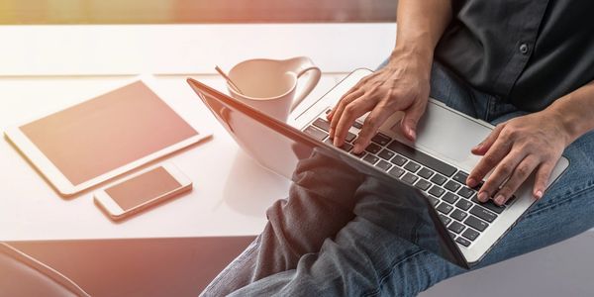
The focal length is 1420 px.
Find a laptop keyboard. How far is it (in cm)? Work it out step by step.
Location: (426, 181)
Edges: (319, 118), (491, 223)
Size in the image = sqrt((491 - 319)^2 + (223 - 118)^2) = 202 px
Real size: about 25.2 cm
Depth = focal length * real size / size in the image = 1420 * 25.2 / 202 = 177.1 cm
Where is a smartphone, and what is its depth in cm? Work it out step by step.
Location: (143, 191)
Edges: (99, 205), (185, 176)
Size in the image = sqrt((185 - 99)^2 + (205 - 176)^2) = 91 px
Real size: about 12.2 cm
Depth = focal length * real size / size in the image = 1420 * 12.2 / 91 = 190.4 cm
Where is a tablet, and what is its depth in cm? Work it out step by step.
Location: (102, 138)
Edges: (23, 153), (207, 132)
Size in the image = sqrt((207 - 23)^2 + (153 - 132)^2) = 185 px
Real size: about 26.0 cm
Depth = focal length * real size / size in the image = 1420 * 26.0 / 185 = 199.6 cm
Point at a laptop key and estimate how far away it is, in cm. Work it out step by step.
Location: (422, 158)
Edges: (388, 145), (454, 172)
Size in the image = sqrt((454 - 388)^2 + (172 - 145)^2) = 71 px
Real size: about 9.1 cm
Depth = focal length * real size / size in the image = 1420 * 9.1 / 71 = 182.0 cm
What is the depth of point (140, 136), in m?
1.989
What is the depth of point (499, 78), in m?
1.919
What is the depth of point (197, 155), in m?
1.978
